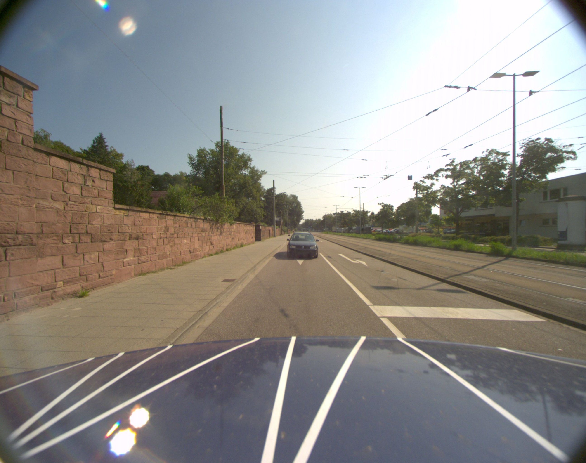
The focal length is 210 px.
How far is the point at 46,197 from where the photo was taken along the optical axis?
12.3ft

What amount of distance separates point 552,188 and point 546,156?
6043 mm

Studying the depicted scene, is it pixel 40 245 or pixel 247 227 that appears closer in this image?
pixel 40 245

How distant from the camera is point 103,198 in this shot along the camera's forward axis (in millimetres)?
4817

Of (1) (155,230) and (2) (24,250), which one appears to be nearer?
(2) (24,250)

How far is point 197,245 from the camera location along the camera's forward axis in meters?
9.40

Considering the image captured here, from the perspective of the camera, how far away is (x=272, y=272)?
8116mm

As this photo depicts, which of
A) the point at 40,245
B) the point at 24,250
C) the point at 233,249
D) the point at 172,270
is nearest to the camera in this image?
the point at 24,250

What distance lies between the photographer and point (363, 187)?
41.8m

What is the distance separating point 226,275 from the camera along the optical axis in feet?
22.3

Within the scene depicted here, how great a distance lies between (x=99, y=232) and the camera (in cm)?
475

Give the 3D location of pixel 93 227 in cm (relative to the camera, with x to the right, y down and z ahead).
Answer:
(-449, -14, 459)

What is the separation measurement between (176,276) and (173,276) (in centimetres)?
10

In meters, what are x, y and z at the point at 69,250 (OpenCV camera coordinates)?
(-4.49, 0.32, 4.11)

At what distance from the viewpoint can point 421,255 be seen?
1351 centimetres

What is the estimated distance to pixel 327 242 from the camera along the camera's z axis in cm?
2865

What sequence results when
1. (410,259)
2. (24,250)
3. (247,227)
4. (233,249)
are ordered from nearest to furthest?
(24,250) < (410,259) < (233,249) < (247,227)

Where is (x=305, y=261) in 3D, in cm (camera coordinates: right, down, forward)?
(61, 148, 1092)

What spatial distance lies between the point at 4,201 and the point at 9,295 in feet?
4.85

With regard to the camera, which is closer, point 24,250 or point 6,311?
point 6,311

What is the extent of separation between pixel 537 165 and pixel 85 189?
32.7 m

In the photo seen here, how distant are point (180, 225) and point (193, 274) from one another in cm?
223

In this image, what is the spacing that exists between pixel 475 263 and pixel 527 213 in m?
26.4
